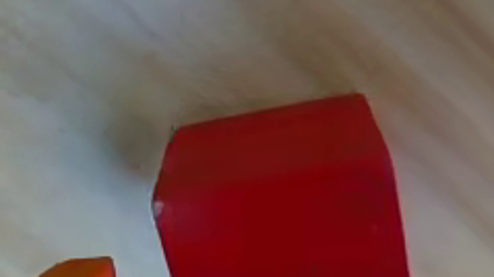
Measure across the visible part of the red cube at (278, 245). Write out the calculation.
Actual span ≈ 3.9 cm
Edge pixels: (171, 267), (400, 222)
Apparent span = √((400 - 171)² + (267 - 222)²) = 233 px
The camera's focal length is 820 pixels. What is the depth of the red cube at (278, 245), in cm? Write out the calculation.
Depth = focal length · actual span / apparent span = 820 · 3.9 / 233 = 13.7 cm
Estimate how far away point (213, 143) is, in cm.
15.3
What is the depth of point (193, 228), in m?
0.13
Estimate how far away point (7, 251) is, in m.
0.18
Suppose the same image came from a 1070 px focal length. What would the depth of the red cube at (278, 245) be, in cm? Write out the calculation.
Depth = focal length · actual span / apparent span = 1070 · 3.9 / 233 = 17.9 cm
